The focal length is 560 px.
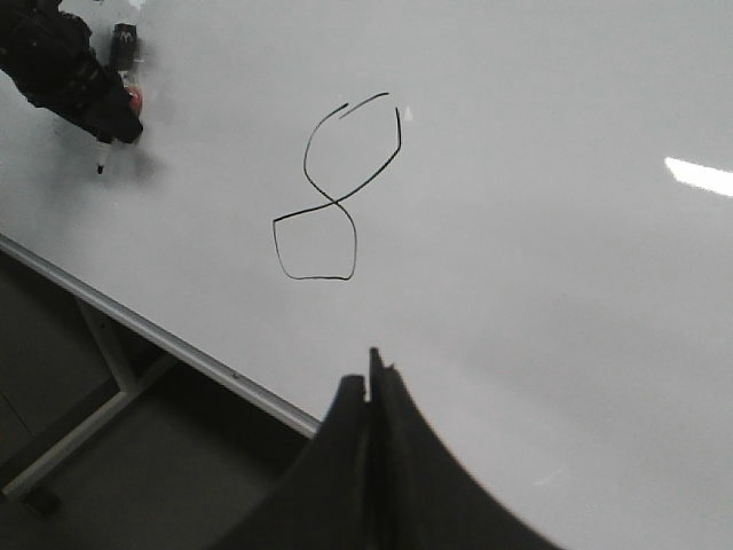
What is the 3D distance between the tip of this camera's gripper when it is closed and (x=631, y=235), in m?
0.267

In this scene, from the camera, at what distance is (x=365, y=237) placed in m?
0.427

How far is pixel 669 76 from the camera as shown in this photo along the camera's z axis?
31.8 centimetres

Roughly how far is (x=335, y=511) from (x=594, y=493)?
13.20 inches

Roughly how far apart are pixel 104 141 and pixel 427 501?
0.561 meters

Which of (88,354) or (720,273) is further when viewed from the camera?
(88,354)

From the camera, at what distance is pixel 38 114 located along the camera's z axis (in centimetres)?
64.0

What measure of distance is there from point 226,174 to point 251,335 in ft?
0.469

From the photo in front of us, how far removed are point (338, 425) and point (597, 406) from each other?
0.987 feet

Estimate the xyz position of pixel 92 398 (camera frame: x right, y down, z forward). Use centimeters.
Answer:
(-57.9, 29.1, 121.8)

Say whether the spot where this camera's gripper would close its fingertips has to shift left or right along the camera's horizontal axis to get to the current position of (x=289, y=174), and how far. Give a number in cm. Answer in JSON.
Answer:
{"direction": "left", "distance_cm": 6.3}

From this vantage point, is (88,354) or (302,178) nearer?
(302,178)

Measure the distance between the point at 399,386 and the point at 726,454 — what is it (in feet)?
0.961

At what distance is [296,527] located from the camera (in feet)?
0.213

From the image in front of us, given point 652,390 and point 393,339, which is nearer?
point 652,390

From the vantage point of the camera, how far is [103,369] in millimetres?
1217

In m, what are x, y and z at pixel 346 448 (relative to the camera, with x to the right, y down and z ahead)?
(-0.002, 0.028, 0.084)

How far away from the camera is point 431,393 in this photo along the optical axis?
40.6 centimetres

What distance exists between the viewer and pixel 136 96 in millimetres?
540

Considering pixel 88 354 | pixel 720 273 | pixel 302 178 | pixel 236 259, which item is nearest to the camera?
pixel 720 273

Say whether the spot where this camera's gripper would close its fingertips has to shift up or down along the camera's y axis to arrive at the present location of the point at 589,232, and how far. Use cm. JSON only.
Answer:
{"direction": "up", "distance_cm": 5.0}

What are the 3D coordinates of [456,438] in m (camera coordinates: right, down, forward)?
(0.065, 0.123, 0.396)

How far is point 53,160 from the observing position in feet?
2.077

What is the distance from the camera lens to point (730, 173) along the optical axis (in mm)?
304

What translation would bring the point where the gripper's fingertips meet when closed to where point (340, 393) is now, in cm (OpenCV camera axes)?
(-0.7, -0.8, -1.3)

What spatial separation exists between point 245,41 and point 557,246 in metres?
0.306

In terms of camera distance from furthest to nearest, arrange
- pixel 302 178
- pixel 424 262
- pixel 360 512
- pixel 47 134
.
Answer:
pixel 47 134 → pixel 302 178 → pixel 424 262 → pixel 360 512
